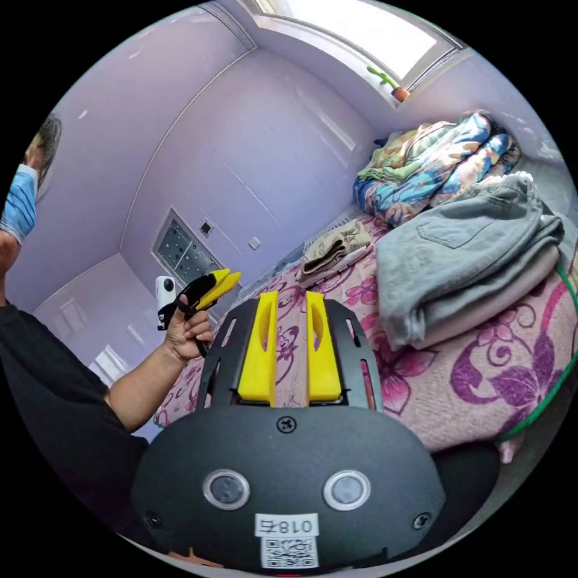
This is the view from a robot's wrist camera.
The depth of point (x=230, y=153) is 119.0 centimetres.
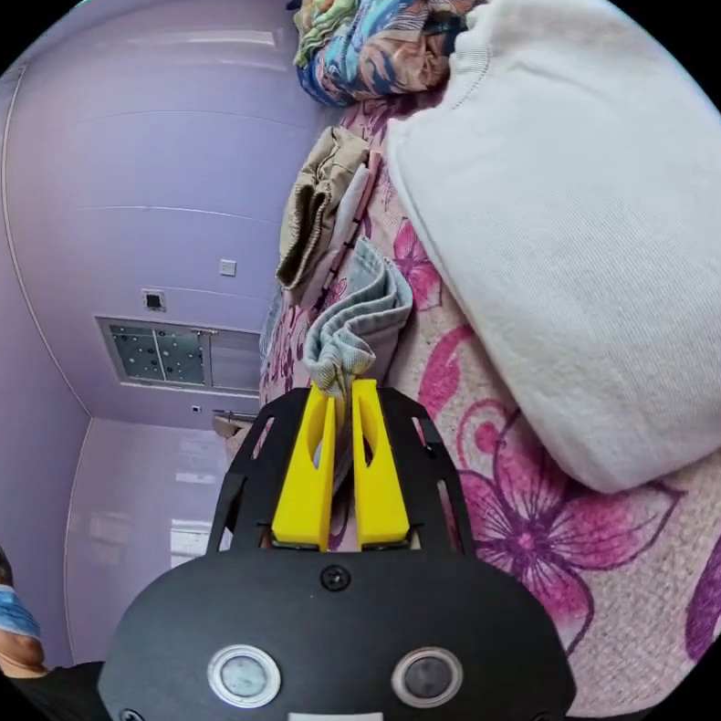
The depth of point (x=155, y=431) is 224.1 centimetres.
